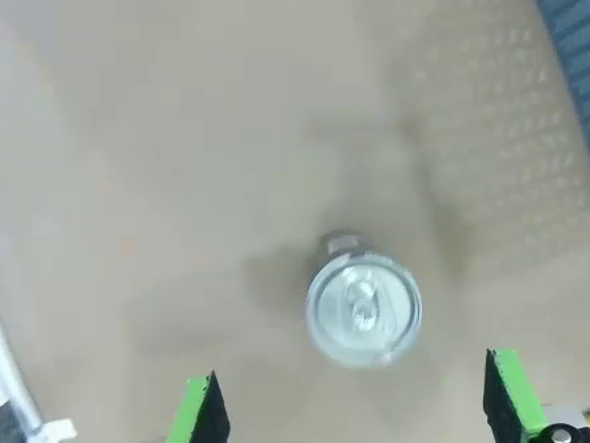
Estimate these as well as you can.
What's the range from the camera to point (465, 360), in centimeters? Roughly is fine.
Depth: 36cm.
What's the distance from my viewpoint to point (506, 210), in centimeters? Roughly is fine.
Somewhere near 34cm.
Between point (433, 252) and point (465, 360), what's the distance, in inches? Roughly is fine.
roughly 4in
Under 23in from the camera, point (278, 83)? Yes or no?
yes
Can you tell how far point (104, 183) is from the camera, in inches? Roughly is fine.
About 14in.
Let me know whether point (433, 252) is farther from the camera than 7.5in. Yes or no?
yes
